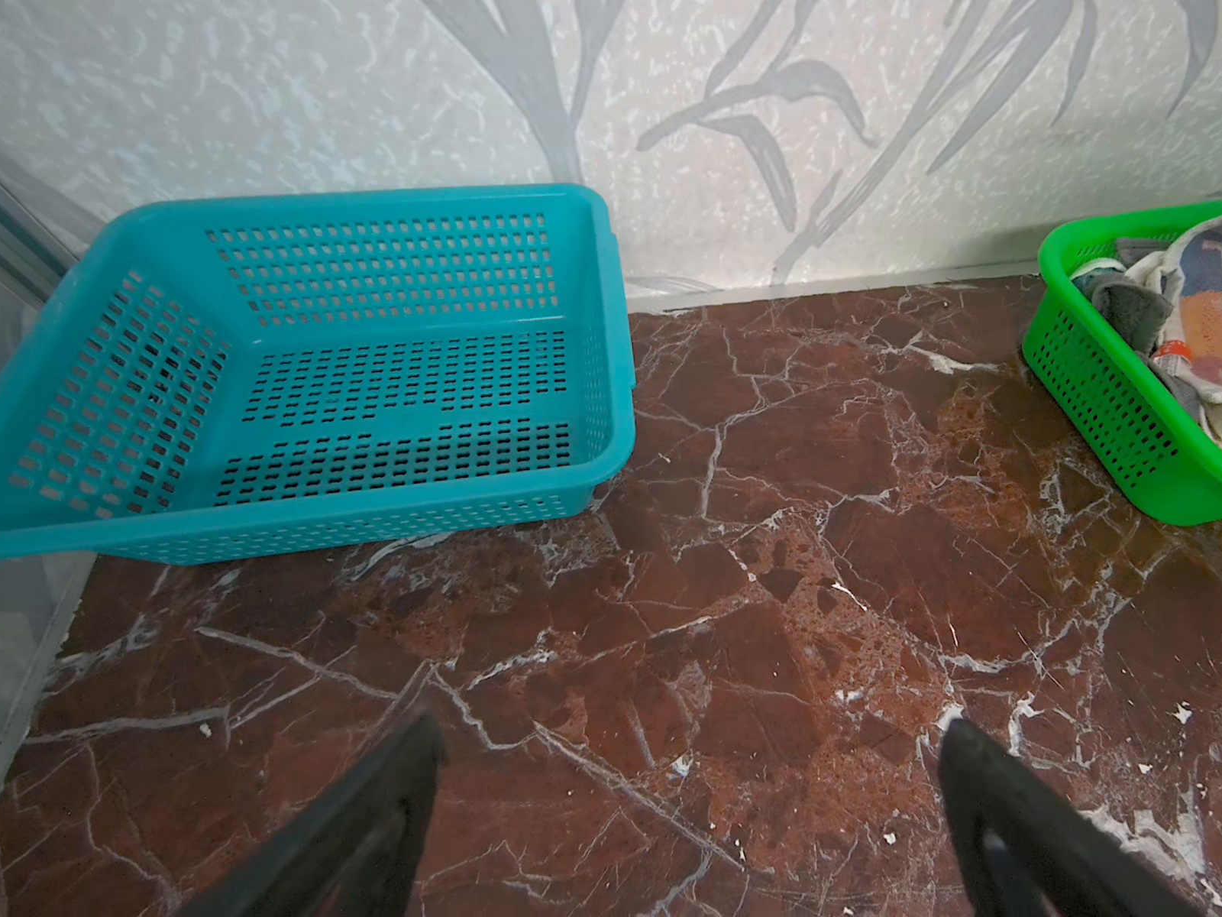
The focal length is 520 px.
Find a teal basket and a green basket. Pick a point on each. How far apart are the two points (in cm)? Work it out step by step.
Teal basket: pixel (319, 371), depth ≈ 43.5 cm
Green basket: pixel (1175, 472), depth ≈ 36.6 cm
Offset across the image ≈ 66.4 cm
Depth offset = 43.5 - 36.6 = 6.9 cm
Distance = √(offset across the image² + depth offset²) = √(66.4² + 6.9²) = 66.8 cm
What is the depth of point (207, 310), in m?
0.410
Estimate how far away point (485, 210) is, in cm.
41.0
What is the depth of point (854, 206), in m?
0.504
